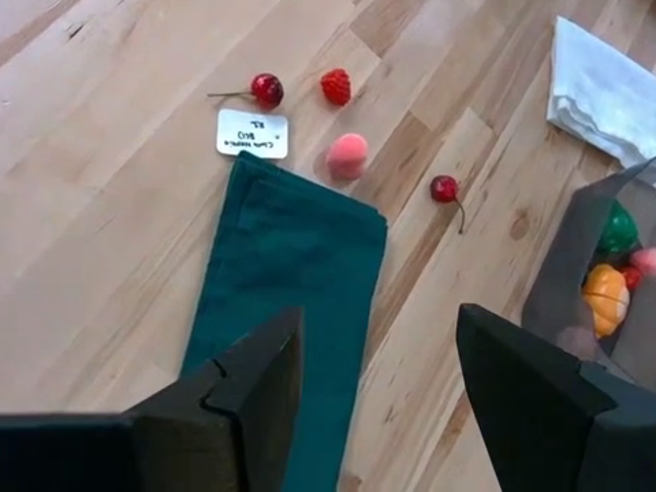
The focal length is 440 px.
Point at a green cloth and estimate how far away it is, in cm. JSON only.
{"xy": [298, 248], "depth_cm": 31.9}
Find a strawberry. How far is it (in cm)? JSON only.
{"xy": [335, 79], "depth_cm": 33.8}
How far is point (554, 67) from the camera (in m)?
0.454
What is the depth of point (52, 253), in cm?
26.6
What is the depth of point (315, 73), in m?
0.352
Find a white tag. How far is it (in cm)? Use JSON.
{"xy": [253, 131], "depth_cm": 32.3}
